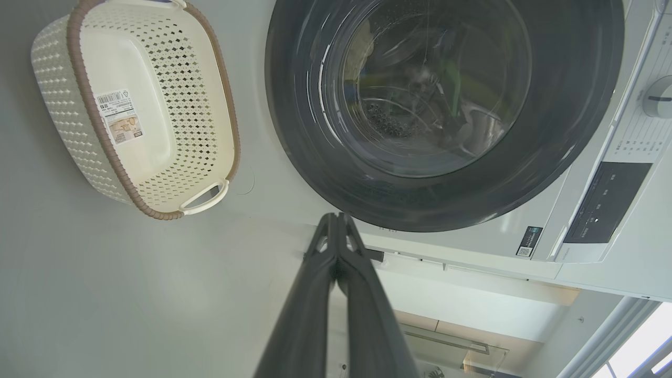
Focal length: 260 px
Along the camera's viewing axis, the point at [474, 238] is 46.9 cm out.
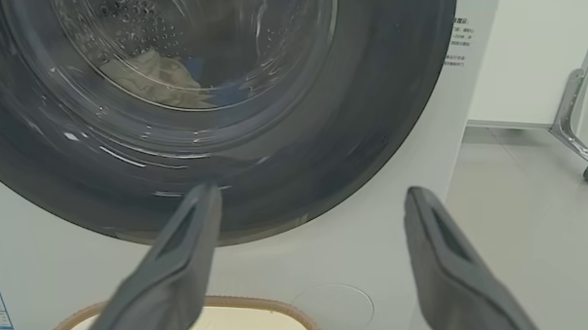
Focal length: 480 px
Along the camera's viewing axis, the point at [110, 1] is 47.6 cm out.
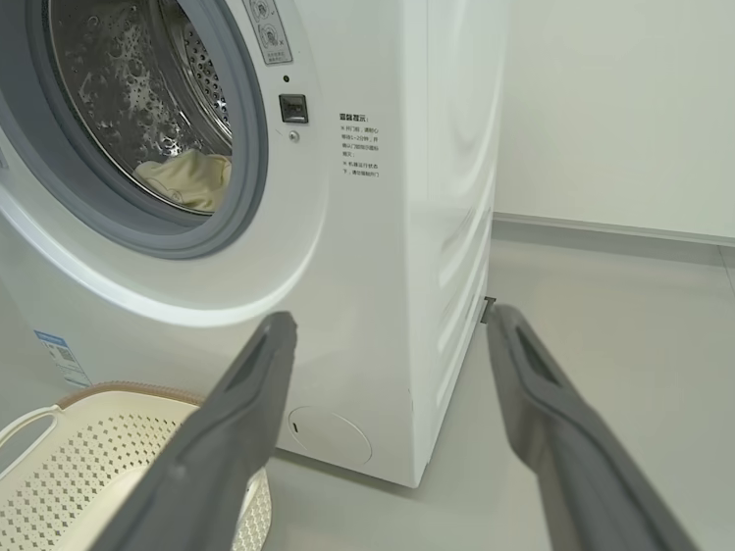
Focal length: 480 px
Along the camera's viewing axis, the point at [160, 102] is 69.0 cm out.
